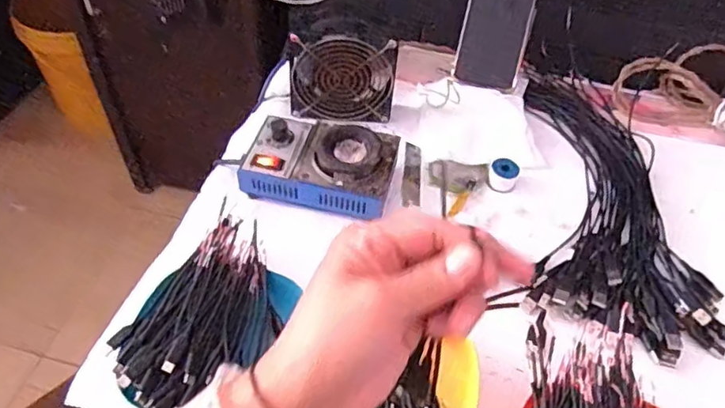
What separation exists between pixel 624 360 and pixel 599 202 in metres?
0.205

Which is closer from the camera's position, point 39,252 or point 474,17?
point 474,17

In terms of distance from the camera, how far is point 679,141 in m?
0.680

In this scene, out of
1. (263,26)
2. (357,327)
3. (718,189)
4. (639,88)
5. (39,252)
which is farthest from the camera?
(39,252)

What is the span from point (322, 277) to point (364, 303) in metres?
0.032

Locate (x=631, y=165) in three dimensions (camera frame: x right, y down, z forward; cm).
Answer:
(30.2, -4.3, 64.3)

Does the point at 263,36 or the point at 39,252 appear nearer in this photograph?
the point at 263,36

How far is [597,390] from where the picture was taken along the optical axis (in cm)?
43.9

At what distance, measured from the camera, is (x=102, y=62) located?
41.19 inches

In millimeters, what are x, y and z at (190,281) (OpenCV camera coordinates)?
(-143, 65, 486)

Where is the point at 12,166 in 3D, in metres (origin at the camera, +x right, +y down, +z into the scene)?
(-0.768, -0.083, 1.274)

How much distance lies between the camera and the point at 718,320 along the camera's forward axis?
0.522 metres

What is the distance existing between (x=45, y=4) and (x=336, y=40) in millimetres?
920

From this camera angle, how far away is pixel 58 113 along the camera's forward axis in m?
1.295

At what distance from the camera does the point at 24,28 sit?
125.0cm

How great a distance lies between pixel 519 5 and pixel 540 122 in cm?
14.0

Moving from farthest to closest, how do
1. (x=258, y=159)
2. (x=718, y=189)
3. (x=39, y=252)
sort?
(x=39, y=252) → (x=718, y=189) → (x=258, y=159)

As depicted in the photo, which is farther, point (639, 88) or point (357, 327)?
point (639, 88)

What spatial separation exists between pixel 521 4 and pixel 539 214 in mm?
255

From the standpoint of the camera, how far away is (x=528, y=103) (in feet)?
2.313

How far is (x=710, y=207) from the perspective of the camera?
0.626 m

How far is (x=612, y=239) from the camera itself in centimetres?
57.4

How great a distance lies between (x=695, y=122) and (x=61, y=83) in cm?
124.1
